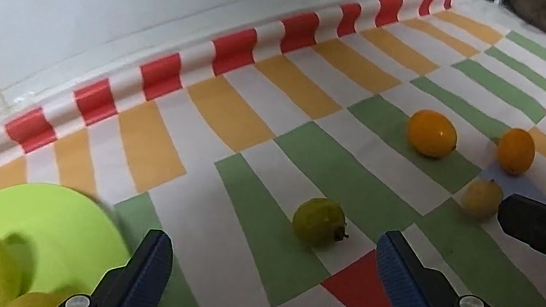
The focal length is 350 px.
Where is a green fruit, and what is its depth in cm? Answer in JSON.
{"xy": [320, 224], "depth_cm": 18.0}
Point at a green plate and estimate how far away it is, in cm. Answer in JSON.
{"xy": [63, 239], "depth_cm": 18.5}
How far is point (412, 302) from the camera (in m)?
0.081
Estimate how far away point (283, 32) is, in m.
0.338
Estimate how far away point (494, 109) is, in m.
0.274
